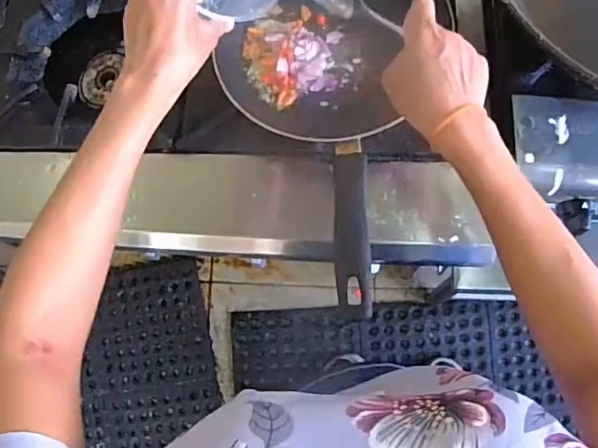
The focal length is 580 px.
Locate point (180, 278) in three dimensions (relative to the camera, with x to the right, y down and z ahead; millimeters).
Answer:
(-298, 137, 1418)

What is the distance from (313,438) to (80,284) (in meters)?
0.189

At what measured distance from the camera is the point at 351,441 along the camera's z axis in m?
0.243

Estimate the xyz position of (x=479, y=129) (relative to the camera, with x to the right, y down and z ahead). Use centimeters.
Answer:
(12.5, -6.5, 38.2)

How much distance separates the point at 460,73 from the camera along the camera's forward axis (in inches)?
15.56

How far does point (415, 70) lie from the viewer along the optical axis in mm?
399

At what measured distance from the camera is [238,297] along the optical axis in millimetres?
1412

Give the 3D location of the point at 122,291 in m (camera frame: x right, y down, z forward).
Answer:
(-0.457, 0.175, 1.434)

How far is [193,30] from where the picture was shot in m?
0.413

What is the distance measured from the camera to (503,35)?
0.602 meters

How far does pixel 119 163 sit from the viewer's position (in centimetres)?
37.5

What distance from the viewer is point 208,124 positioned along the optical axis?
2.002ft

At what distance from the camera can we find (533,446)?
0.747 ft
